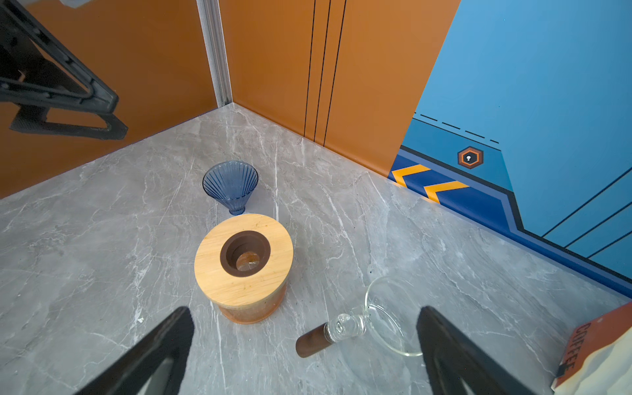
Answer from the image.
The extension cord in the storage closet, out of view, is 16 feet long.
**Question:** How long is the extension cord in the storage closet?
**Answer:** 16 feet

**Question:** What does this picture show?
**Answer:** A grey marbled surface holds a blue ribbed cone-shaped item, a round wooden object with a hole in the top, and a clear glass item with a brown end, in front of orange and blue panels.

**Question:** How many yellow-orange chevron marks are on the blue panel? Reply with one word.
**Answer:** Two

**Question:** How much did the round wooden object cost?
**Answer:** The photo can't tell me that.

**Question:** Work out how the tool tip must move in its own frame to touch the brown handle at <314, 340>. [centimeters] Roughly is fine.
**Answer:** right: 1 centimeter; down: 16 centimeters; forward: 9 centimeters

